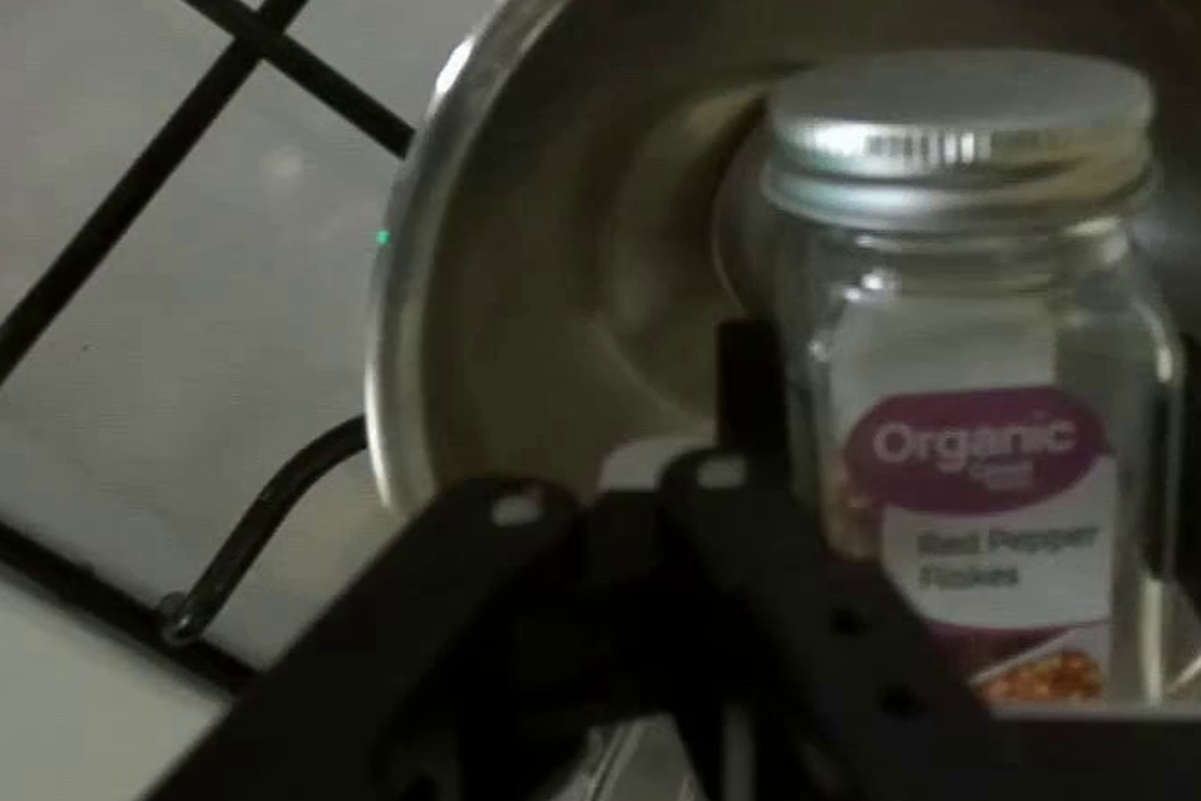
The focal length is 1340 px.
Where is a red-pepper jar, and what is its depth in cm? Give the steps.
Pixel: (960, 332)
Opposite edges: (787, 405), (1180, 359)
Apparent span = √((1180 − 787)² + (405 − 359)²) = 396 px
Actual span ≈ 4.4 cm
Distance = focal length × actual span / apparent span = 1340 × 4.4 / 396 = 14.9 cm
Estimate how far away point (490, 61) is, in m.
0.178
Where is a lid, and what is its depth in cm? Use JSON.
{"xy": [960, 121], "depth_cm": 13.5}
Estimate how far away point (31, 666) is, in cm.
27.5
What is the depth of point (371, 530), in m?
0.322
